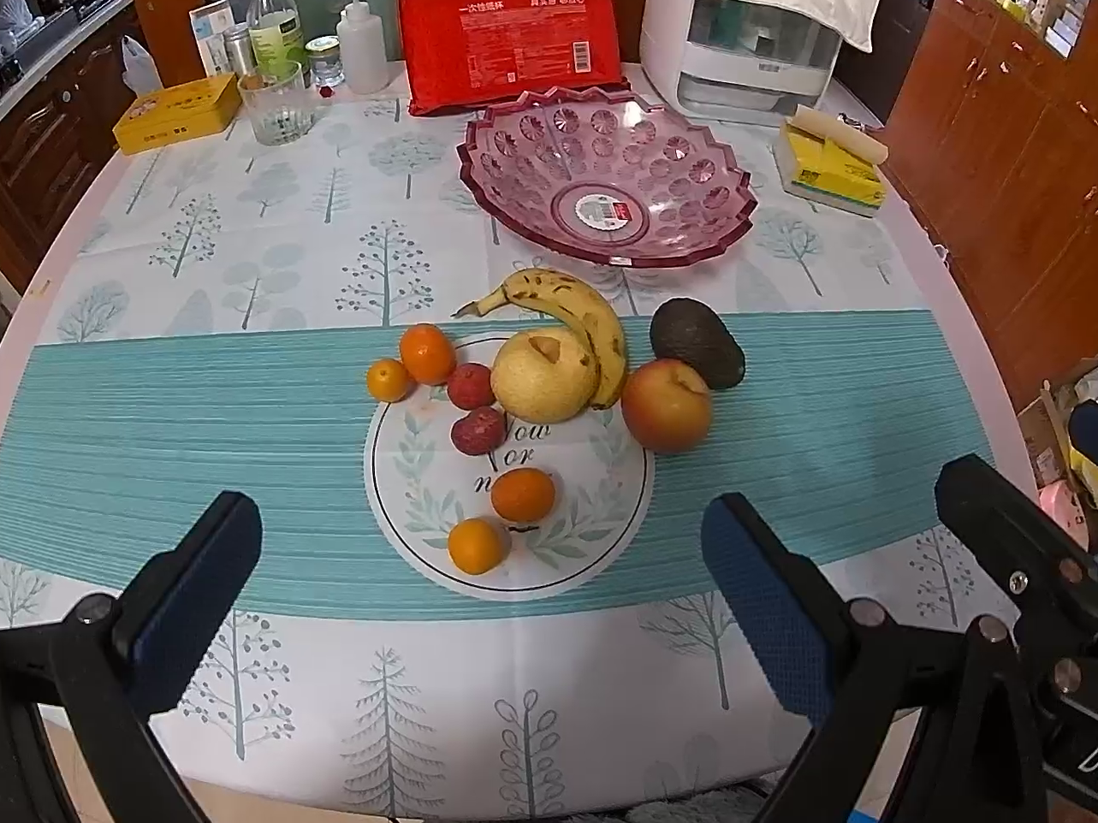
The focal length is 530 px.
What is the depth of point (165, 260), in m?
0.483
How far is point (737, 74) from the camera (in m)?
0.532
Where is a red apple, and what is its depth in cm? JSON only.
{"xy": [666, 400], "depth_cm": 32.4}
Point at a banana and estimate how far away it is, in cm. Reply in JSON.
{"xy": [561, 296], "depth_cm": 40.9}
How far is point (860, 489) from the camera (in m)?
0.329
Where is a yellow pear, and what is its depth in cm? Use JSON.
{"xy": [543, 369], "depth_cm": 33.3}
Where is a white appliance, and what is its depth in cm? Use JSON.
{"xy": [751, 2], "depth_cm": 43.8}
